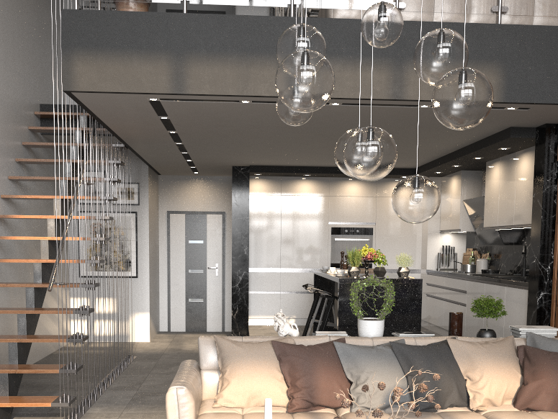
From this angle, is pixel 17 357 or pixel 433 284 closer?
pixel 17 357

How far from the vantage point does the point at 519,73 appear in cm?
523

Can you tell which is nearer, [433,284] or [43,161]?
[43,161]

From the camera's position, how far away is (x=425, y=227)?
9.78 m

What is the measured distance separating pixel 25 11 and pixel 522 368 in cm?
680

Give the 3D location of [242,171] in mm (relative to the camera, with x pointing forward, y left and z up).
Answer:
(9469, 541, 542)

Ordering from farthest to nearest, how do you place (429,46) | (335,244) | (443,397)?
(335,244), (443,397), (429,46)

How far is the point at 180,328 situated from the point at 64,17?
6.58 m

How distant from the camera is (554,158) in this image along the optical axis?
19.8ft

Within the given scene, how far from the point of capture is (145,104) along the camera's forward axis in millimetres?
5450

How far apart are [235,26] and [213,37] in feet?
0.60

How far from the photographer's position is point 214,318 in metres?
10.7

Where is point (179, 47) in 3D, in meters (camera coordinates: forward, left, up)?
(5.07, 0.76, 1.22)

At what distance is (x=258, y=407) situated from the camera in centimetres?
413

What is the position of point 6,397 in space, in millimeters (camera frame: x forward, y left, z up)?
(4995, 2239, -1531)

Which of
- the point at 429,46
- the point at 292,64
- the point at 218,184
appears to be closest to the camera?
the point at 292,64

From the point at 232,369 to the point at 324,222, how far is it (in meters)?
5.78

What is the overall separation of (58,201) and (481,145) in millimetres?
4566

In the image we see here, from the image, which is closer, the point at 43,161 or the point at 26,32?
the point at 43,161

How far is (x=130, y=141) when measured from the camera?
7.35 meters

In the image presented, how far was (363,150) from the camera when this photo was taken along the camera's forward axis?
9.06 ft

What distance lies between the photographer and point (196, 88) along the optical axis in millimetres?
5062

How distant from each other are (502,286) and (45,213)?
5.75 m
